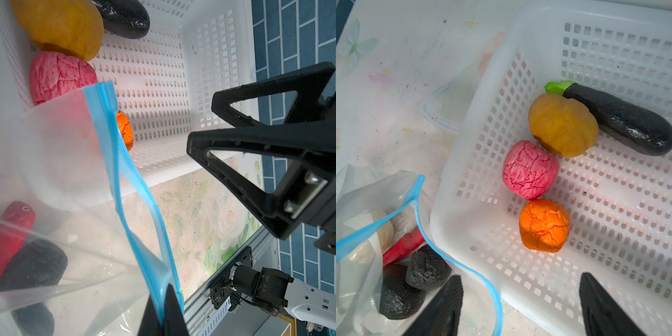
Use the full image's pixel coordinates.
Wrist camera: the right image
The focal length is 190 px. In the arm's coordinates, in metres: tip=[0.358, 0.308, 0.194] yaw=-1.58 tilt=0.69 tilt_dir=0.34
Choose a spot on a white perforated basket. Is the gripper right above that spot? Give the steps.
White perforated basket: pixel (652, 203)
Going straight down, the gripper lands at: (546, 243)
Gap right in the picture ≈ 0.128 m
Gap up in the picture ≈ 0.041 m
Picture right, in the arm's axes = (cos(yaw), sin(yaw)) = (cos(-1.58), sin(-1.58)) = (-0.009, -1.000)
Picture up, in the arm's axes = (-sin(yaw), cos(yaw)) = (1.000, -0.009)
Move = gap right × picture right + gap up × picture up = 0.128 × (-0.009, -1.000) + 0.041 × (1.000, -0.009) = (0.040, -0.128) m
Target = tip + move = (0.358, 0.308) + (0.040, -0.128) = (0.398, 0.180) m
Length of the move = √(0.040² + (-0.128)²) = 0.134 m
Lined up (within 0.02 m)? 0.134 ≥ 0.02, so no
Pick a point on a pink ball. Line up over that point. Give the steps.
Pink ball: pixel (529, 170)
Going straight down, the gripper lands at: (546, 243)
Gap right in the picture ≈ -0.014 m
Gap up in the picture ≈ 0.075 m
Picture right, in the arm's axes = (cos(yaw), sin(yaw)) = (cos(-1.58), sin(-1.58)) = (-0.009, -1.000)
Picture up, in the arm's axes = (-sin(yaw), cos(yaw)) = (1.000, -0.009)
Move = gap right × picture right + gap up × picture up = -0.014 × (-0.009, -1.000) + 0.075 × (1.000, -0.009) = (0.075, 0.013) m
Target = tip + move = (0.358, 0.308) + (0.075, 0.013) = (0.433, 0.321) m
Length of the move = √(0.075² + 0.013²) = 0.076 m
Lined up to begin with (within 0.02 m)? 0.076 ≥ 0.02, so no
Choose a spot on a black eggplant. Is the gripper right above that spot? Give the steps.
Black eggplant: pixel (622, 119)
Going straight down, the gripper lands at: (546, 243)
Gap right in the picture ≈ 0.091 m
Gap up in the picture ≈ 0.129 m
Picture right, in the arm's axes = (cos(yaw), sin(yaw)) = (cos(-1.58), sin(-1.58)) = (-0.009, -1.000)
Picture up, in the arm's axes = (-sin(yaw), cos(yaw)) = (1.000, -0.009)
Move = gap right × picture right + gap up × picture up = 0.091 × (-0.009, -1.000) + 0.129 × (1.000, -0.009) = (0.128, -0.092) m
Target = tip + move = (0.358, 0.308) + (0.128, -0.092) = (0.486, 0.216) m
Length of the move = √(0.128² + (-0.092)²) = 0.158 m
Lined up (within 0.02 m)? 0.158 ≥ 0.02, so no
